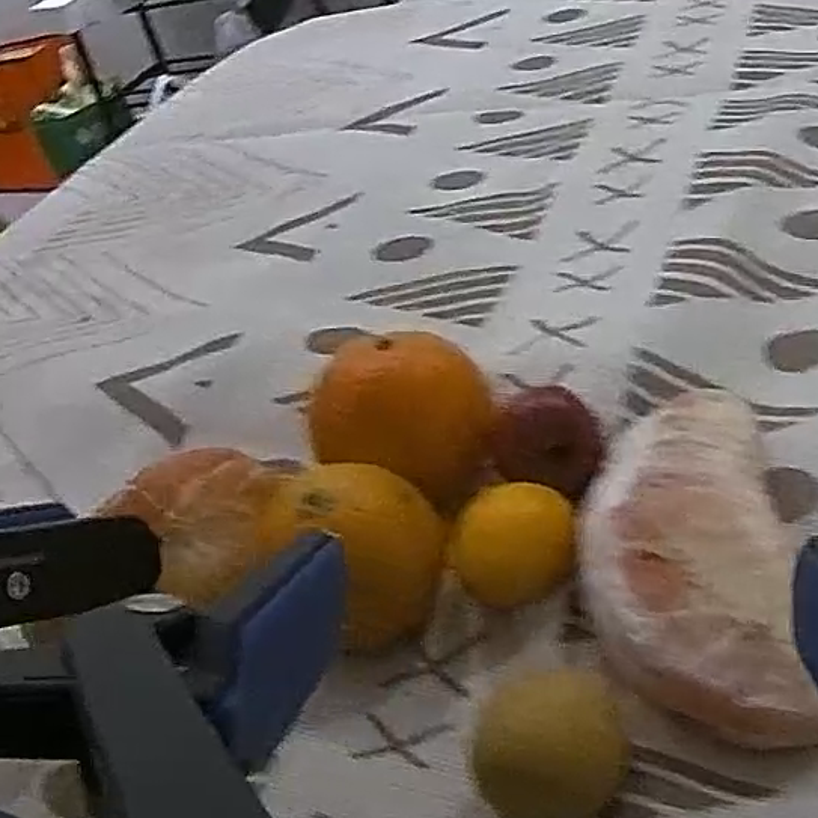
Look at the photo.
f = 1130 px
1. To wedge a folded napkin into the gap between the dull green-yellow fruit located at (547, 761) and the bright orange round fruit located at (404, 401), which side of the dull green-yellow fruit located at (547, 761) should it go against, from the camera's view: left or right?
left
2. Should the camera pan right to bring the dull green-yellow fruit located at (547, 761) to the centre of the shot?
yes
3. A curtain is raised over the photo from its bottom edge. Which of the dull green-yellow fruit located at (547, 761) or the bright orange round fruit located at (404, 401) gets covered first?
the dull green-yellow fruit
